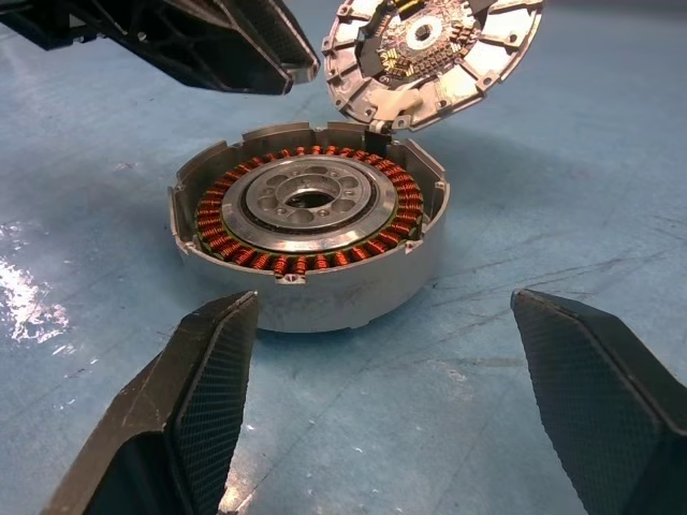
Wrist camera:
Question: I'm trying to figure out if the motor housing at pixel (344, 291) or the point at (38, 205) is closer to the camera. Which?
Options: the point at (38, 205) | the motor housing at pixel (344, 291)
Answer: the motor housing at pixel (344, 291)

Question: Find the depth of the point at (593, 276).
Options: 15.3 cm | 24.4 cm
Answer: 15.3 cm

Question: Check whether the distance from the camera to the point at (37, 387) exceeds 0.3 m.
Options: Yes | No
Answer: No

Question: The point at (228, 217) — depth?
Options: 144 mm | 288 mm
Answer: 144 mm

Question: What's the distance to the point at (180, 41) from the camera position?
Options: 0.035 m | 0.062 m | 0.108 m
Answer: 0.108 m

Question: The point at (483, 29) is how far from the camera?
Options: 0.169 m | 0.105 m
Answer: 0.169 m

